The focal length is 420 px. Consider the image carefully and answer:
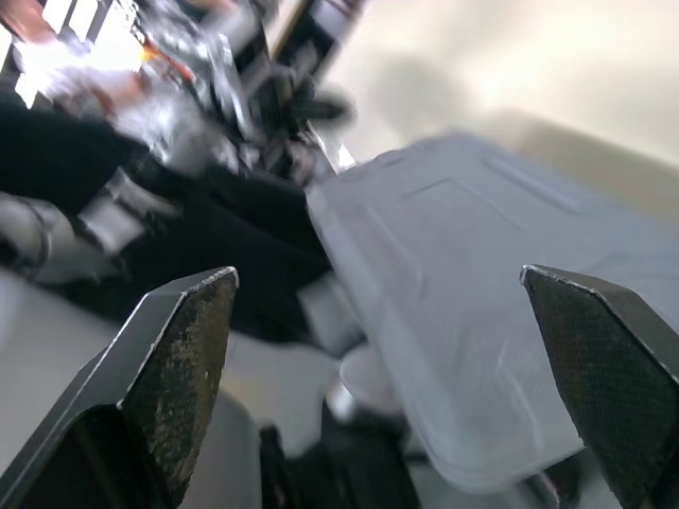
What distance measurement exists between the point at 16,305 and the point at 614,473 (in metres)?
0.342

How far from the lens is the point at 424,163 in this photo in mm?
311

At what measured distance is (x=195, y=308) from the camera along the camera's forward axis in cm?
7.6

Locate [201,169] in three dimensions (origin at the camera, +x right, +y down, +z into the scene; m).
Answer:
(-0.133, -0.082, 0.394)

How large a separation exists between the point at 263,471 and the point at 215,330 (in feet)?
0.838

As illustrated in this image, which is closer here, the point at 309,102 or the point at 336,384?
the point at 309,102

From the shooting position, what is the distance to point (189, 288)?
7.6cm

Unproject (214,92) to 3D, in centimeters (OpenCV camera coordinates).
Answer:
(-11.1, -14.4, 36.4)

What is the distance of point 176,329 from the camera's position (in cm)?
6.8

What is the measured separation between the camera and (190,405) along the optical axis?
0.072m

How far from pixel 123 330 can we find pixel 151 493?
0.025 m

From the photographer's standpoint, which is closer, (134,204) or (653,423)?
(653,423)

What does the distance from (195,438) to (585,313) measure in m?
0.074

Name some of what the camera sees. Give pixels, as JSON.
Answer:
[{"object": "lid", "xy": [477, 318]}]

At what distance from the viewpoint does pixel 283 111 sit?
36.5 centimetres

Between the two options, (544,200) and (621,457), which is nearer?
(621,457)

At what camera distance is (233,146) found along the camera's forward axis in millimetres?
399

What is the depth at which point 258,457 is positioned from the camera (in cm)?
30.3
